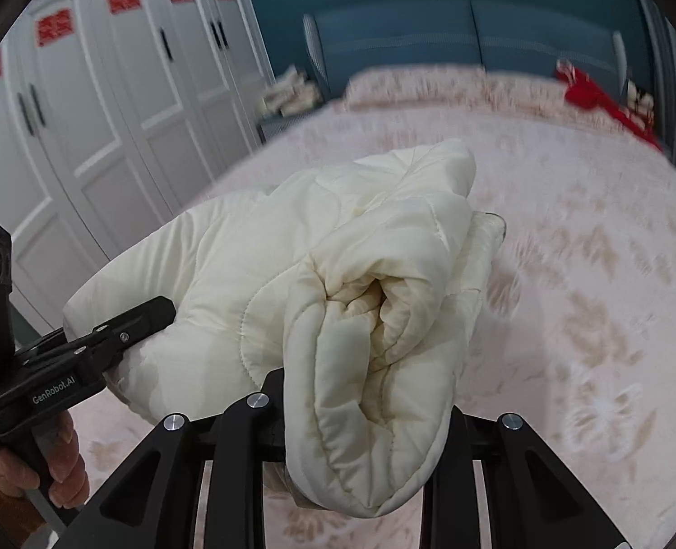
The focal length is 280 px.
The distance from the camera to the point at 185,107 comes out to 110.6 cm.
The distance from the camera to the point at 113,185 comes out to 85.4 cm.
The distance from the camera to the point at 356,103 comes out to 108.7 cm.
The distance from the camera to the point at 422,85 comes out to 96.2 cm.
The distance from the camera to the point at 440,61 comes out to 105.8 cm.
